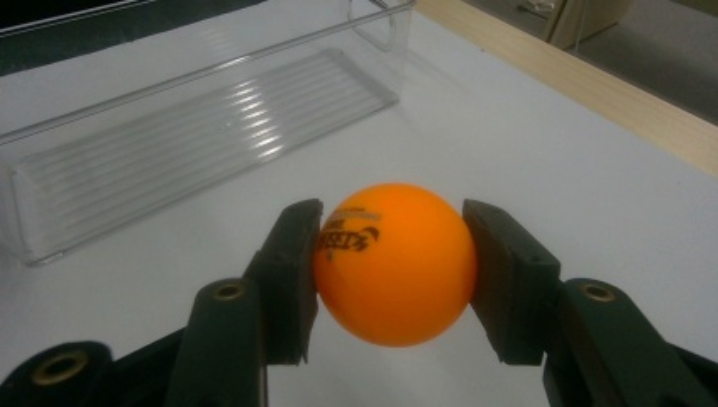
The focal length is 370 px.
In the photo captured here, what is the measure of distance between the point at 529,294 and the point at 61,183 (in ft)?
0.879

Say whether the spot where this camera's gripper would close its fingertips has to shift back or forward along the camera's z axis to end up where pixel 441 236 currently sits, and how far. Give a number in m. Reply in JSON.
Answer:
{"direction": "back", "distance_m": 0.043}

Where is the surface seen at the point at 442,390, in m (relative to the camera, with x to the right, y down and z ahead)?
(0.037, 0.081, 0.159)

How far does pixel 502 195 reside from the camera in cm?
22.8

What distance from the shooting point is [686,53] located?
1.630m

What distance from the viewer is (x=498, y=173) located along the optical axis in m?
0.239

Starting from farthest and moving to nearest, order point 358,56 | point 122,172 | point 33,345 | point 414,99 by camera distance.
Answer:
point 358,56 → point 414,99 → point 122,172 → point 33,345

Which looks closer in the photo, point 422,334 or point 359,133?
point 422,334

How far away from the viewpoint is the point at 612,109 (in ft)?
1.029

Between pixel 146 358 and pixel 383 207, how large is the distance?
0.161 ft

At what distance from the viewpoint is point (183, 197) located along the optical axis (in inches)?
8.74

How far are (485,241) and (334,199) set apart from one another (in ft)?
0.498

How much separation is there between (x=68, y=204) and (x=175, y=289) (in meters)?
0.094

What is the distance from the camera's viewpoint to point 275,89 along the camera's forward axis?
28.7 centimetres

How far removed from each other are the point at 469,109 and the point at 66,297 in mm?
276

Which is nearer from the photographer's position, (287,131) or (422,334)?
(422,334)

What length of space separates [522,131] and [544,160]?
0.030 m

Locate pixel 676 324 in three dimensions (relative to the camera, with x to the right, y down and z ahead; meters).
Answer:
(0.156, 0.059, 0.179)

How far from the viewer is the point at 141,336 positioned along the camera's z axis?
0.560 ft

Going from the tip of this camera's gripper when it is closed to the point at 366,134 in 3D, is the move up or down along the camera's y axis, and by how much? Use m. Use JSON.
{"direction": "up", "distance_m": 0.055}

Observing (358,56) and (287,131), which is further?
(358,56)

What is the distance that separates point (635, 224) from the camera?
0.707 ft

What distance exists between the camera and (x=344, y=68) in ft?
0.999

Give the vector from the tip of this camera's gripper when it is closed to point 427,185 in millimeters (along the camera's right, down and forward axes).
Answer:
(35, -18, 120)

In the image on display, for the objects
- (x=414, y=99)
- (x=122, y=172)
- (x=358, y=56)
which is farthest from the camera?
(x=358, y=56)

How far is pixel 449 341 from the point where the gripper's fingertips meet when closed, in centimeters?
9.0

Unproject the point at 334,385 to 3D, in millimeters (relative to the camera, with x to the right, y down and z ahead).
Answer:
(-10, 79, 160)
